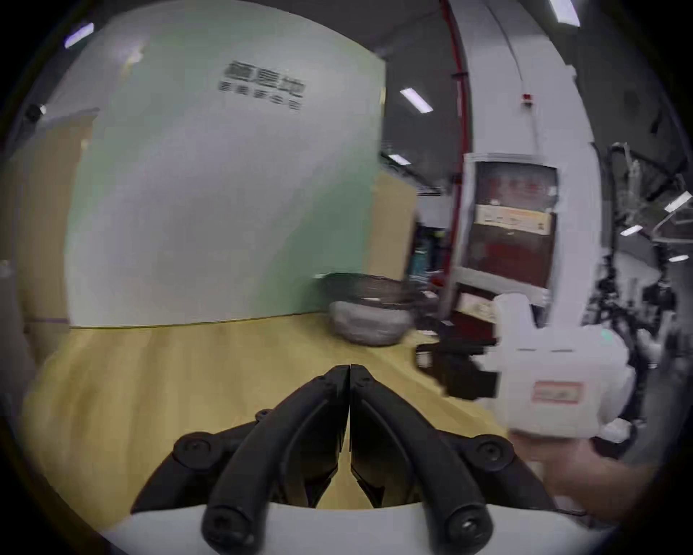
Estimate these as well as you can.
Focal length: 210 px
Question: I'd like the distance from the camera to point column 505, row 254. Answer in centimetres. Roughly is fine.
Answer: The distance between the lens and point column 505, row 254 is 93 cm.

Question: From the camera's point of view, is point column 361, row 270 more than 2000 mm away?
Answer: No

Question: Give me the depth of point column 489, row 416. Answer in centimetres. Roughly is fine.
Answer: From where the picture was taken, point column 489, row 416 is about 29 cm away.

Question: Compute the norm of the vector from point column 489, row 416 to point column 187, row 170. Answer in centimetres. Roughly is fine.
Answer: The estimated distance from point column 187, row 170 to point column 489, row 416 is 95 cm.

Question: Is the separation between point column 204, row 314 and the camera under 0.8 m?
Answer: Yes

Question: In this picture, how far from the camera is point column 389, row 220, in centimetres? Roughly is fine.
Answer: The camera is separated from point column 389, row 220 by 107 cm.

